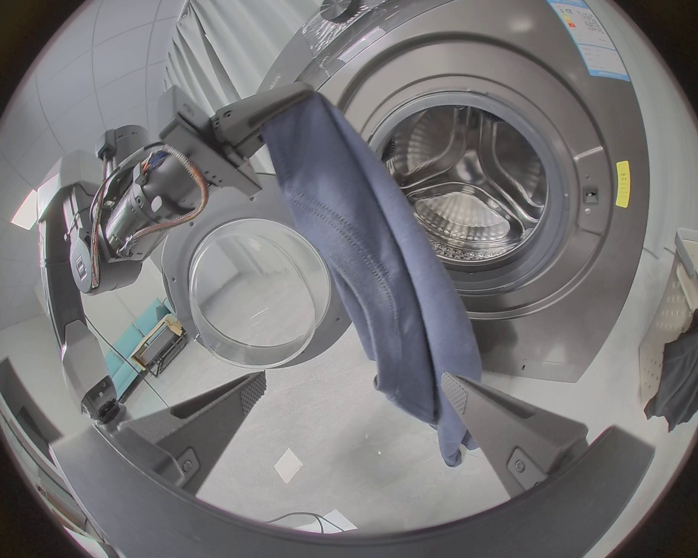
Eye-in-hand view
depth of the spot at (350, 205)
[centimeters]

11.9

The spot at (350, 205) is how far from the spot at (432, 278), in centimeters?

7.8

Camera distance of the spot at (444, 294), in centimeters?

13.7

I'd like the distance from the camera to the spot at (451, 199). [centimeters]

49.2

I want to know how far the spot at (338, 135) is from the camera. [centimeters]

11.0

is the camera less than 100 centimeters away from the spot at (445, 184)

Yes.

